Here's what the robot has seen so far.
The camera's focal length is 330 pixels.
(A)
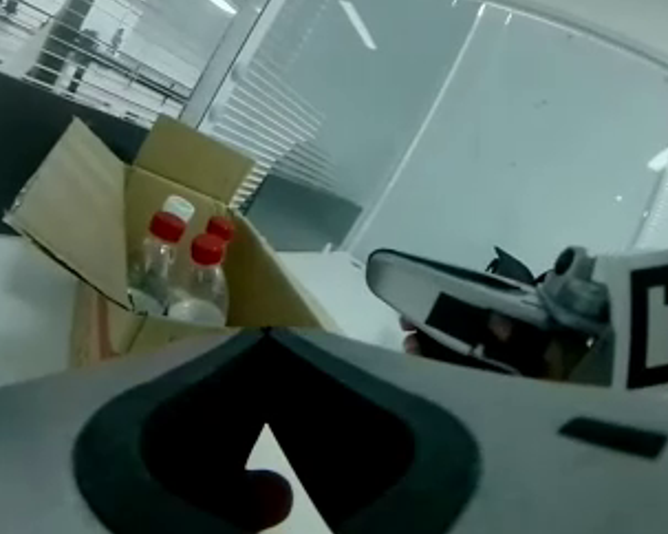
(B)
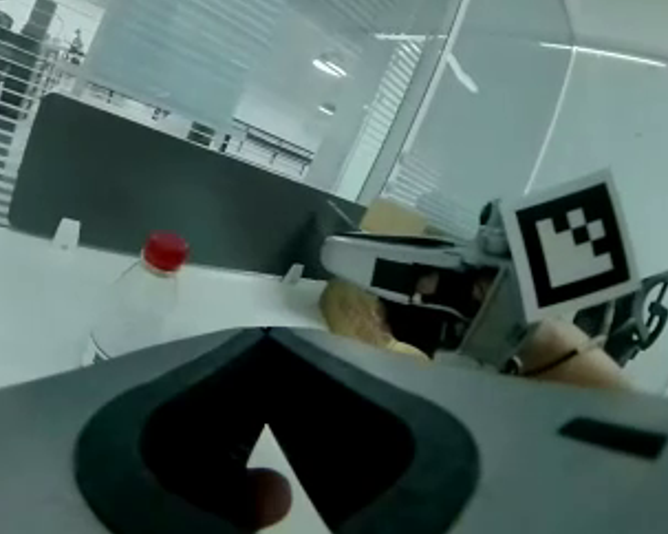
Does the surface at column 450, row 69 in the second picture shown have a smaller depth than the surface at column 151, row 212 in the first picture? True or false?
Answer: false
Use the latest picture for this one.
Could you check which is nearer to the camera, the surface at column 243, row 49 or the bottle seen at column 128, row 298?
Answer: the bottle seen at column 128, row 298
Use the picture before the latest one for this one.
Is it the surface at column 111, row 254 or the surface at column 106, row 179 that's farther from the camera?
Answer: the surface at column 106, row 179
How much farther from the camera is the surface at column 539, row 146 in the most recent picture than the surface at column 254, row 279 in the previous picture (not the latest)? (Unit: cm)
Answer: 128.1 cm
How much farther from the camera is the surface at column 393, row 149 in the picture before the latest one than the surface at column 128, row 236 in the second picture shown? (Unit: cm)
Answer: 93.6 cm
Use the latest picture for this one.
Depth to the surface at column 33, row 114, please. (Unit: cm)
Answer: around 35.5 cm
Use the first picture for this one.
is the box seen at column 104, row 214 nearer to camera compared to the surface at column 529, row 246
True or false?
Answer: true
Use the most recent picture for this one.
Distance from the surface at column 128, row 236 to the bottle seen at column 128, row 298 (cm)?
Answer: around 38.8 cm
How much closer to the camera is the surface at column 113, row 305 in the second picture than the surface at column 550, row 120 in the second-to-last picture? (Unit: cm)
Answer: 119.3 cm
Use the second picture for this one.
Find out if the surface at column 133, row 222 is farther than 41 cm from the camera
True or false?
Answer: true
